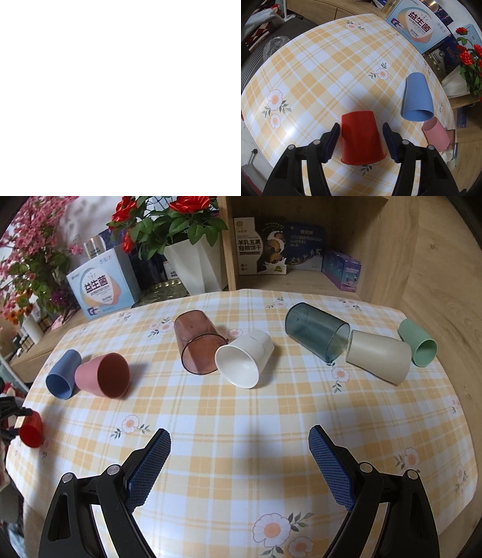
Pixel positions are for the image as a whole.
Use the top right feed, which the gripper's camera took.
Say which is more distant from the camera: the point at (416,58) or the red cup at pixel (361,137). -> the point at (416,58)
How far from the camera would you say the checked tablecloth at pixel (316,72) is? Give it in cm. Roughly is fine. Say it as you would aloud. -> fifteen centimetres
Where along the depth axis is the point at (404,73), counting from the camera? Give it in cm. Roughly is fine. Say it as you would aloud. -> twenty-four centimetres
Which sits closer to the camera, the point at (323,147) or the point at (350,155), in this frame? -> the point at (323,147)
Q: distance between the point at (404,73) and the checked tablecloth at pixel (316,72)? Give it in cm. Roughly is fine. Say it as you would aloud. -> twenty-three centimetres
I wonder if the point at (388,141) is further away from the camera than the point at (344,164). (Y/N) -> N
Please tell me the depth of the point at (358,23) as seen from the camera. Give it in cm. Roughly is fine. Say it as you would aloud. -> twenty-three centimetres
